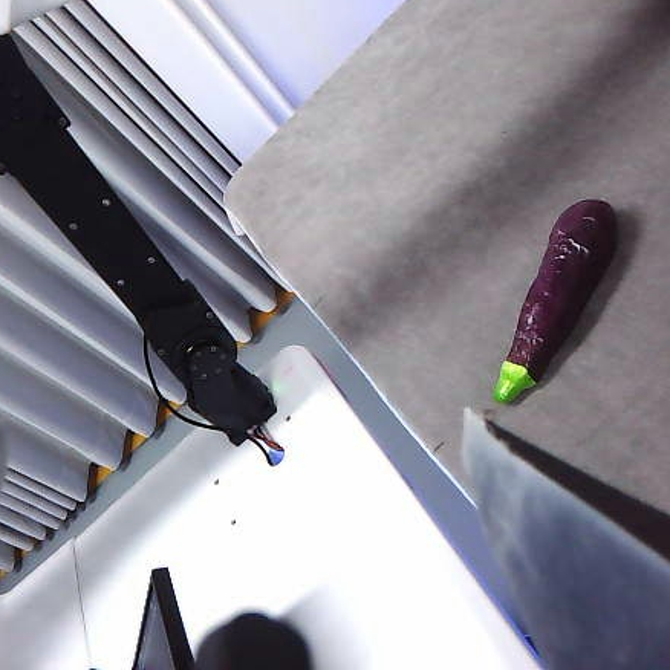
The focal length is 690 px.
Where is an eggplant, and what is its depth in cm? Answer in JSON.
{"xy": [578, 250], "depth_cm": 49.7}
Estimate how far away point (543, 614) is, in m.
0.096
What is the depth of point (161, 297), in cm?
53.6
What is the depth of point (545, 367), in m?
0.496
